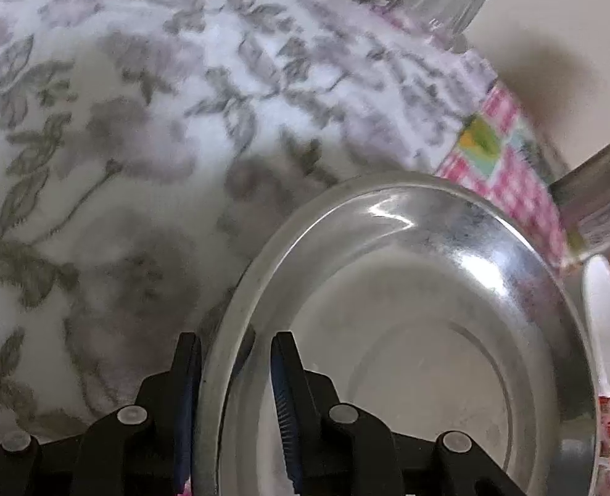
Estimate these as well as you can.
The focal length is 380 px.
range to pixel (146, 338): 14.3 cm
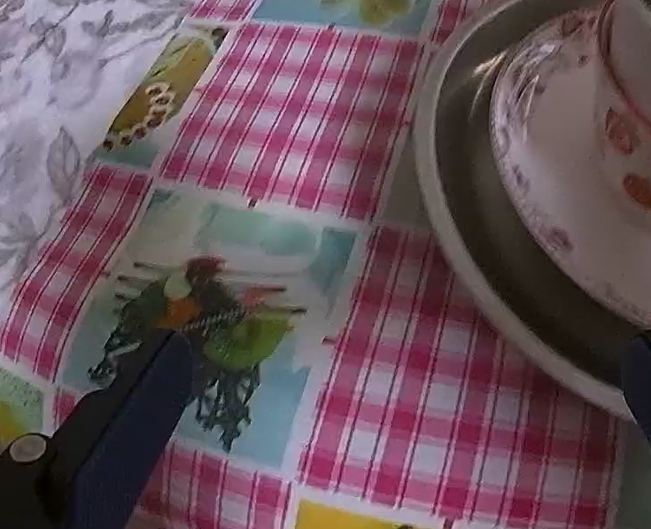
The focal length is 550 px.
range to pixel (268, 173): 27.4 cm
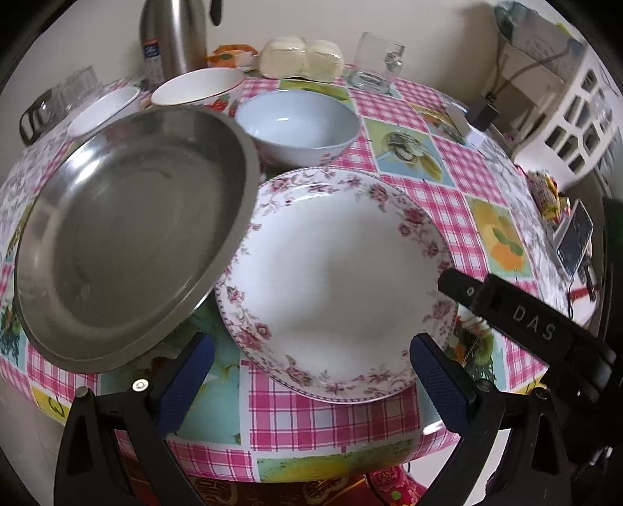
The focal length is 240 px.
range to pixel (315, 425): 13.3 cm
